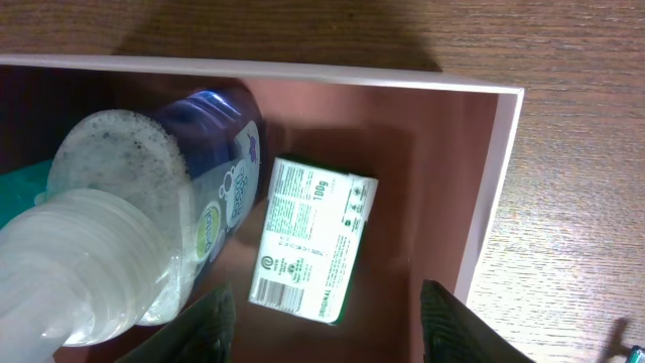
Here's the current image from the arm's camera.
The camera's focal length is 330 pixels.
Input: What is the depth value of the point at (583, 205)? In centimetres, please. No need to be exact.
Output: 19
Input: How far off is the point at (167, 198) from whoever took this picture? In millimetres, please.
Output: 98
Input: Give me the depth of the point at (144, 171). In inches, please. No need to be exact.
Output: 4
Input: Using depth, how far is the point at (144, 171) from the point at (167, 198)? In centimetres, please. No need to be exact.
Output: 1
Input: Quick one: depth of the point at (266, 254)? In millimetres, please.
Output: 180
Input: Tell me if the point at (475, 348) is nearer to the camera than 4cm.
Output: No.
